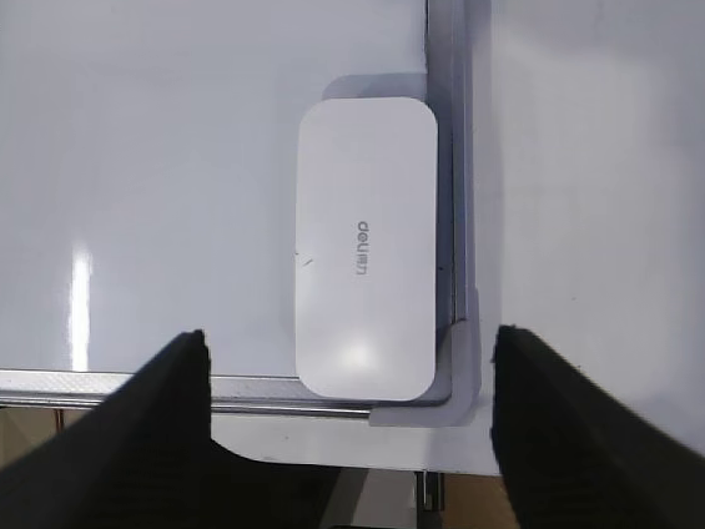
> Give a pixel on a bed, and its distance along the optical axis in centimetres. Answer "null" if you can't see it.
null
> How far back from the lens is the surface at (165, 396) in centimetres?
9.5 cm
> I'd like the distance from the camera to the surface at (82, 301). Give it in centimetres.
31.9 cm
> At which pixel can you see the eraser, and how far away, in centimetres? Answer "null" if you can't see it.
(366, 248), 26.1 cm
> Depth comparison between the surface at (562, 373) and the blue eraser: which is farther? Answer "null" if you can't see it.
null
